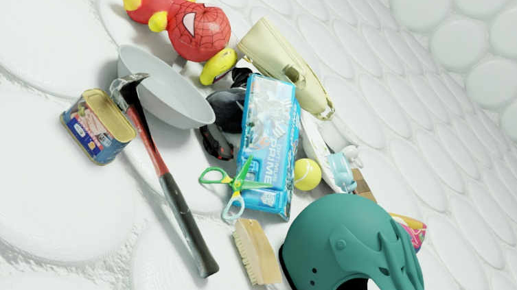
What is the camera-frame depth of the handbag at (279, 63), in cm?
129.4
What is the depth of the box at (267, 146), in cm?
115.3
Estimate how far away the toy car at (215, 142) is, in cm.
113.6
